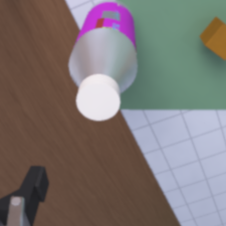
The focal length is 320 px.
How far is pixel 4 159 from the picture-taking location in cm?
173.6

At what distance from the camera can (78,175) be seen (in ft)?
5.844

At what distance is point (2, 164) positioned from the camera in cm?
175.8

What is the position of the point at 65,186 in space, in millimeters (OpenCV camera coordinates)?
(-281, 428, 1835)

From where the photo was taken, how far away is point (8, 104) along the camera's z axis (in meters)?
1.537

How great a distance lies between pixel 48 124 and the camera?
159.2 centimetres

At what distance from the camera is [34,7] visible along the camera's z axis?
126.8 cm

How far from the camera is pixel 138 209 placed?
193.5cm

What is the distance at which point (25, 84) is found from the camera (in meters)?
1.472

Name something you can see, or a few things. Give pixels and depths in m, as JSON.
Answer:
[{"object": "bottle", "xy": [104, 58], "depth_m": 0.237}, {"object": "block", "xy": [220, 38], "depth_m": 0.346}]
